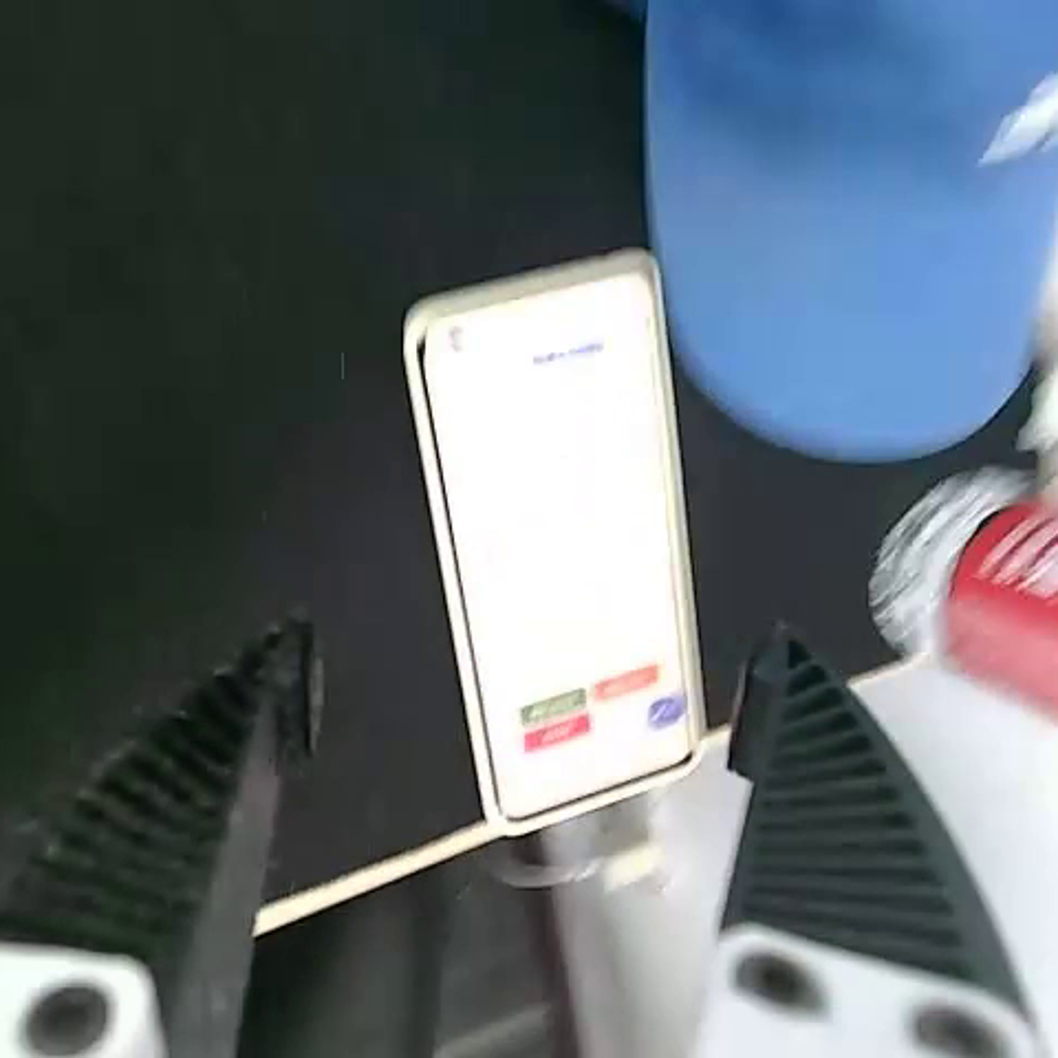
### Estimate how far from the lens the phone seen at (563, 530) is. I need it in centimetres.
30 centimetres

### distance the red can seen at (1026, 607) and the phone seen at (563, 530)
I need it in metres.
0.13 metres

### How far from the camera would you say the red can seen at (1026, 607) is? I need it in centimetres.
29 centimetres

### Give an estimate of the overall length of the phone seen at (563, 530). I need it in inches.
7 inches

